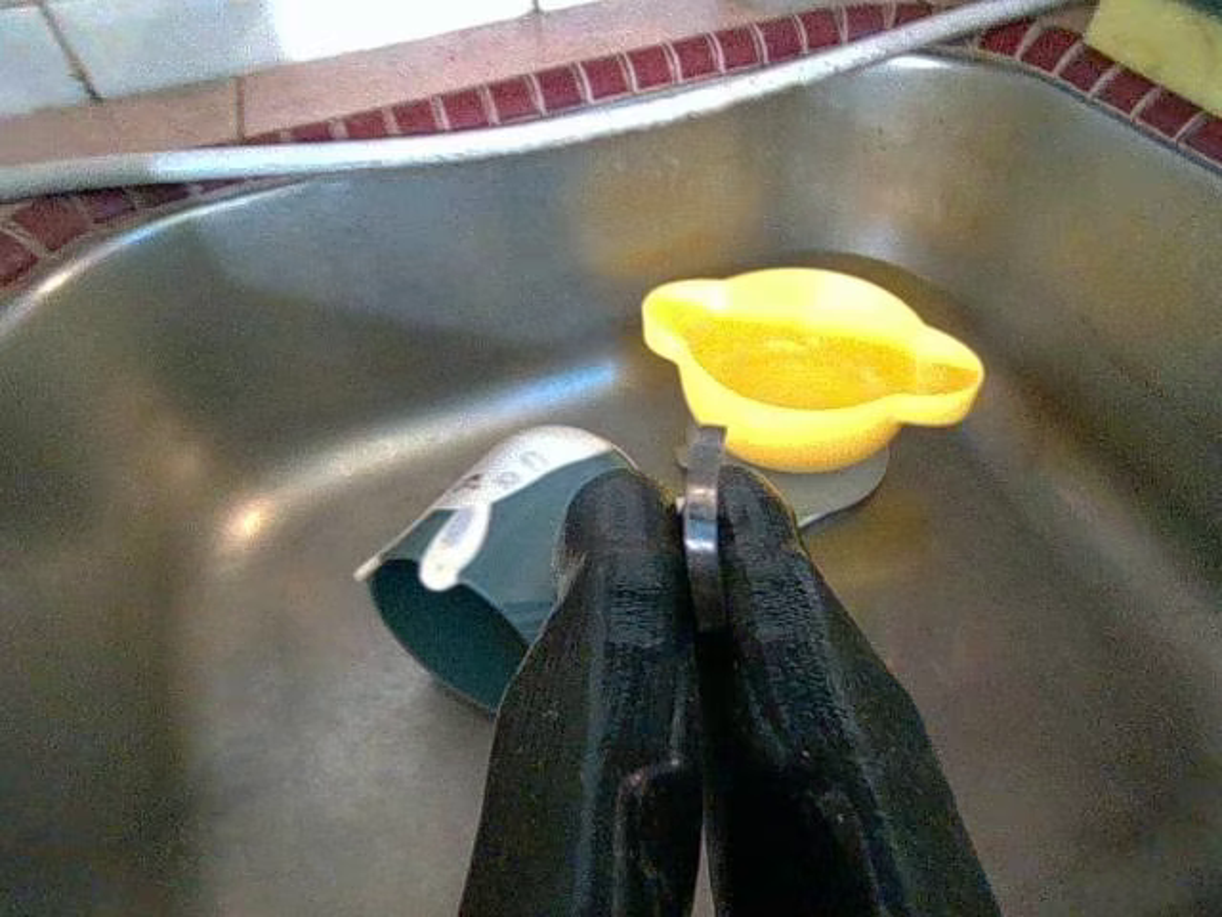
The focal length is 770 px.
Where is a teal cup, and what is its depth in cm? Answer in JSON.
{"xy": [478, 566], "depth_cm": 25.4}
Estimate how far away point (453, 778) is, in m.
0.292
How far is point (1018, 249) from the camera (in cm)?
33.0
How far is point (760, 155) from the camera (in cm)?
33.7
